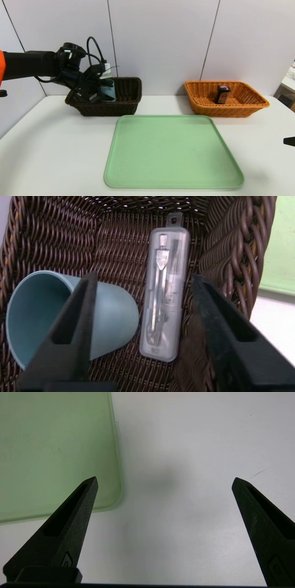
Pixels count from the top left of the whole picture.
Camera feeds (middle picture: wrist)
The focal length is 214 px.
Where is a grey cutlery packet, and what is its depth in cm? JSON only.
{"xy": [165, 297], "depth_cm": 21.5}
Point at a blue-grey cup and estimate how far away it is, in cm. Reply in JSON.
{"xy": [113, 317], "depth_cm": 17.4}
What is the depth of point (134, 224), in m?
0.248
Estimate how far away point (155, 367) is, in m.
0.226
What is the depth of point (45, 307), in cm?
17.3
